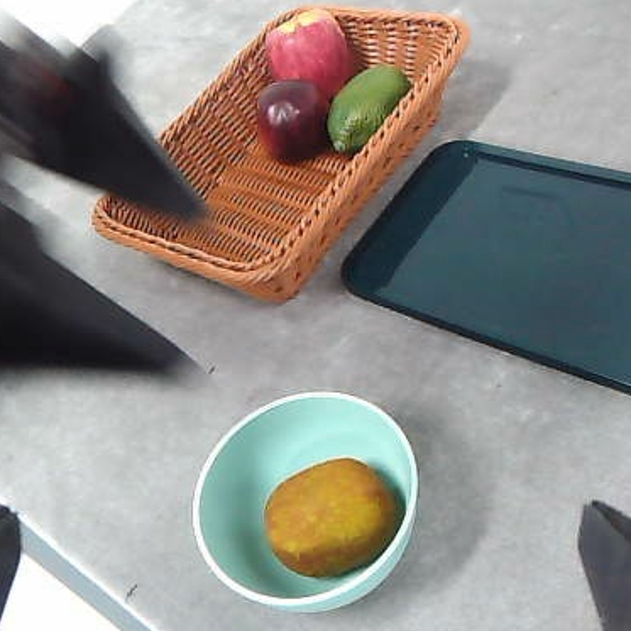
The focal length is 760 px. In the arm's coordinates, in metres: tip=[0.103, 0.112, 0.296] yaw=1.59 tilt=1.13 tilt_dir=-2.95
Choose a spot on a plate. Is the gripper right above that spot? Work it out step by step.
Plate: at (587, 271)
Where the gripper would land: below the picture
Gap right in the picture ~ 0.101 m
Gap up in the picture ~ 0.299 m
Picture right, in the arm's axes = (cos(yaw), sin(yaw)) = (cos(1.59), sin(1.59)) = (-0.019, 1.000)
Picture up, in the arm's axes = (-sin(yaw), cos(yaw)) = (-1.000, -0.019)
Move = gap right * picture right + gap up * picture up = 0.101 * (-0.019, 1.000) + 0.299 * (-1.000, -0.019) = (-0.301, 0.095) m
Goal = tip + move = (0.103, 0.112) + (-0.301, 0.095) = (-0.198, 0.207) m
Distance to move = sqrt((-0.301)**2 + 0.095**2) = 0.316 m
Lined up (within 0.02 m)? 0.316 >= 0.02, so no
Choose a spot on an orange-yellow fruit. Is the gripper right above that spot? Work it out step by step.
Orange-yellow fruit: at (332, 516)
Where the gripper would land: below the picture
Gap right in the picture ~ -0.060 m
Gap up in the picture ~ 0.134 m
Picture right, in the arm's axes = (cos(yaw), sin(yaw)) = (cos(1.59), sin(1.59)) = (-0.019, 1.000)
Picture up, in the arm's axes = (-sin(yaw), cos(yaw)) = (-1.000, -0.019)
Move = gap right * picture right + gap up * picture up = -0.060 * (-0.019, 1.000) + 0.134 * (-1.000, -0.019) = (-0.133, -0.063) m
Goal = tip + move = (0.103, 0.112) + (-0.133, -0.063) = (-0.030, 0.049) m
Distance to move = sqrt((-0.133)**2 + (-0.063)**2) = 0.147 m
Lined up (within 0.02 m)? 0.147 >= 0.02, so no
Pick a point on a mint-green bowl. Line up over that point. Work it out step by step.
Mint-green bowl: at (229, 523)
Where the gripper would land: below the picture
Gap right in the picture ~ -0.121 m
Gap up in the picture ~ 0.144 m
Picture right, in the arm's axes = (cos(yaw), sin(yaw)) = (cos(1.59), sin(1.59)) = (-0.019, 1.000)
Picture up, in the arm's axes = (-sin(yaw), cos(yaw)) = (-1.000, -0.019)
Move = gap right * picture right + gap up * picture up = -0.121 * (-0.019, 1.000) + 0.144 * (-1.000, -0.019) = (-0.142, -0.124) m
Goal = tip + move = (0.103, 0.112) + (-0.142, -0.124) = (-0.039, -0.012) m
Distance to move = sqrt((-0.142)**2 + (-0.124)**2) = 0.189 m
Already lined up (within 0.02 m)? 0.189 >= 0.02, so no
